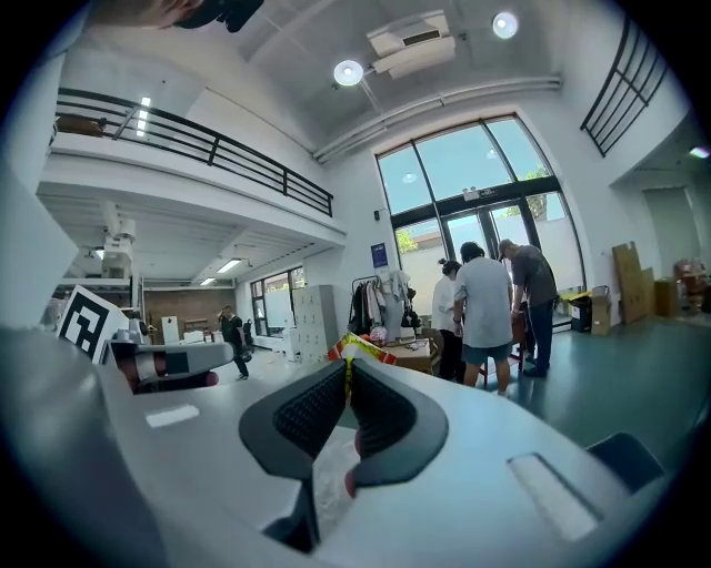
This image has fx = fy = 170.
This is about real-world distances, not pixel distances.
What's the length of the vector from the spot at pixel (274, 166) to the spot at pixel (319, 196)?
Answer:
~1124 millimetres
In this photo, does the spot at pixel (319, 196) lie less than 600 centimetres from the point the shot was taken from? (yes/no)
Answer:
yes
